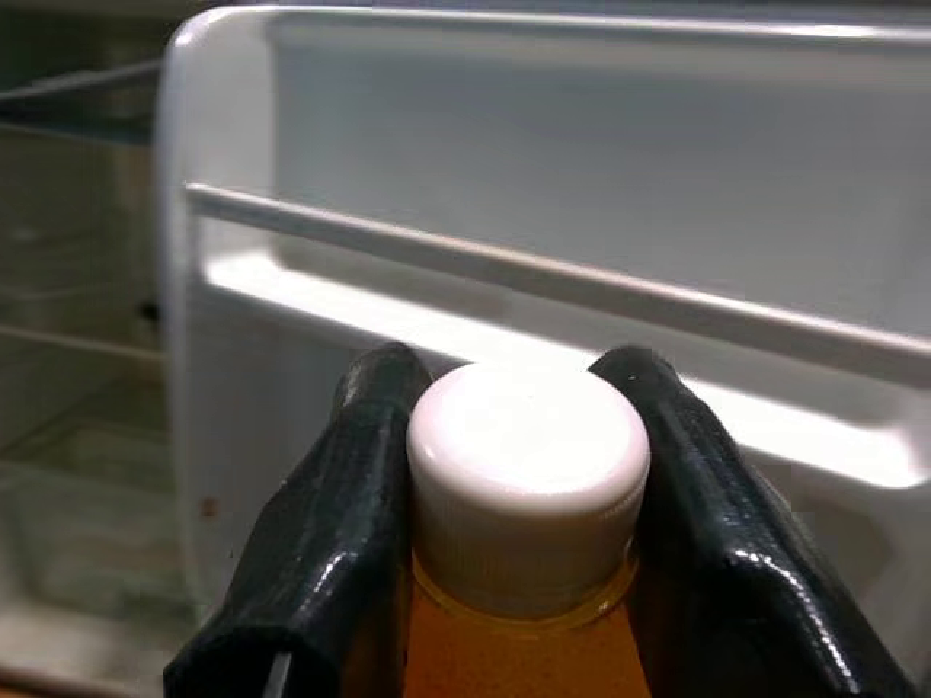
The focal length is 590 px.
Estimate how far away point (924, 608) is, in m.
0.189
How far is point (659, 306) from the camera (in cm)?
20.1
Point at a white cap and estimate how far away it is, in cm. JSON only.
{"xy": [528, 457], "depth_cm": 6.4}
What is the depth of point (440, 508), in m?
0.064
